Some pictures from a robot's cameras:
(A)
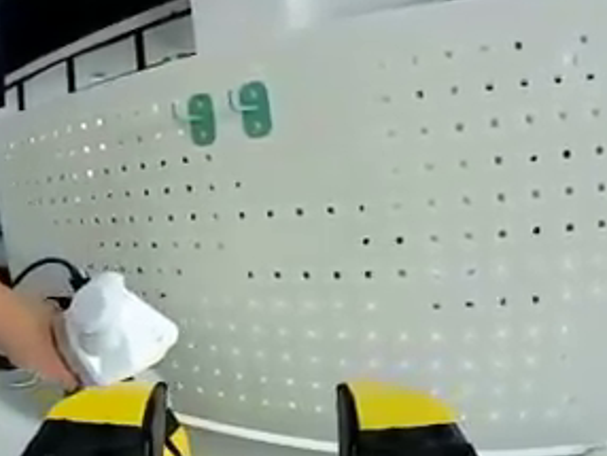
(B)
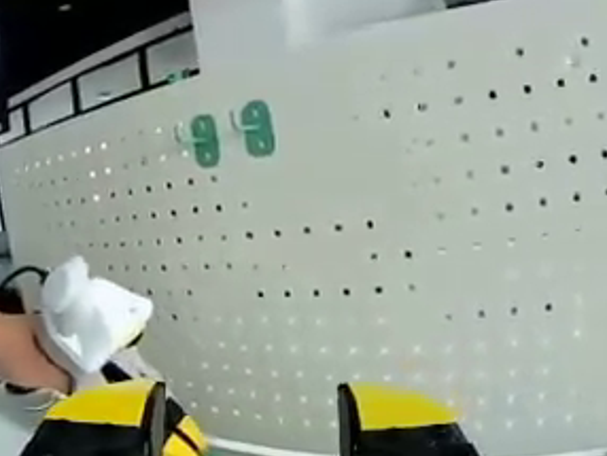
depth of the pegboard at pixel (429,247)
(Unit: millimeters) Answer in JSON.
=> {"estimate_mm": 321}
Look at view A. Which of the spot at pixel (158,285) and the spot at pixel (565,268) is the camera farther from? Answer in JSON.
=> {"estimate": "spot at pixel (158,285)"}
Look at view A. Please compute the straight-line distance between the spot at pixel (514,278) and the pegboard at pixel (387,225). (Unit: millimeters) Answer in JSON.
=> {"estimate_mm": 106}
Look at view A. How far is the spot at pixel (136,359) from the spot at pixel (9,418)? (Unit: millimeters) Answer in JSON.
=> {"estimate_mm": 308}
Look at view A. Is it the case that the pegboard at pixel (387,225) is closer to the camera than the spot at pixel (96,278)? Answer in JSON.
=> {"estimate": false}
